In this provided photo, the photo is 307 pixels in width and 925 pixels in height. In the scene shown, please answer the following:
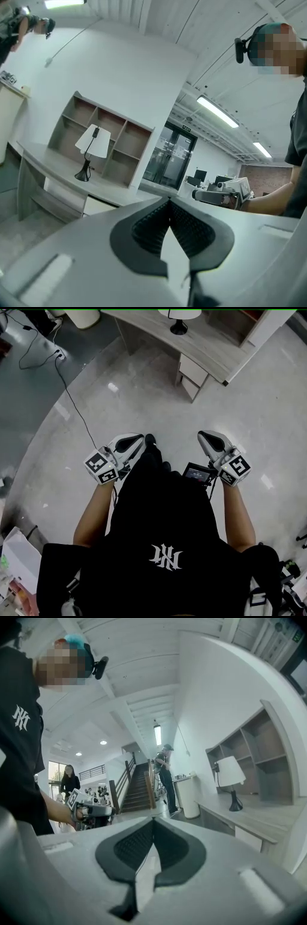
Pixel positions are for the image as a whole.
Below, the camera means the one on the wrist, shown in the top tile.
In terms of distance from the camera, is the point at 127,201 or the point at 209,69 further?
the point at 209,69

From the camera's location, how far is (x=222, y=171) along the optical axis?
377.0 cm

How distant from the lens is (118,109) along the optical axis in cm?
98.6

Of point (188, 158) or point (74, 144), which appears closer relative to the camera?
point (74, 144)

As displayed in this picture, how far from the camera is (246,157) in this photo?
10.905 feet

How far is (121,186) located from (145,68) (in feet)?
4.369

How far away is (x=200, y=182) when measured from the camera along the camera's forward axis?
278.8cm

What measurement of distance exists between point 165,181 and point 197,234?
3525 millimetres

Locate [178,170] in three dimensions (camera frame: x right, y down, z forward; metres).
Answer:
(0.868, 0.622, 3.535)

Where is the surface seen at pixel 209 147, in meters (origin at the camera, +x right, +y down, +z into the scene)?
(2.216, -0.246, 3.683)

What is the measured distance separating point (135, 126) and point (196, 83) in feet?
5.772

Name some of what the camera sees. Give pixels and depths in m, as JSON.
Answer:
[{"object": "lamp", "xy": [92, 149], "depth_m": 0.556}]

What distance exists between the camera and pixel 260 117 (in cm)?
148.1

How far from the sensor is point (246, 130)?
2.177 metres

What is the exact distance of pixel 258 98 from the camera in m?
1.156

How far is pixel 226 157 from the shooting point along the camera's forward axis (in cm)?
381.6

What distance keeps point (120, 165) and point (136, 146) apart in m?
0.237

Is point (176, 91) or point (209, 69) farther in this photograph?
point (209, 69)
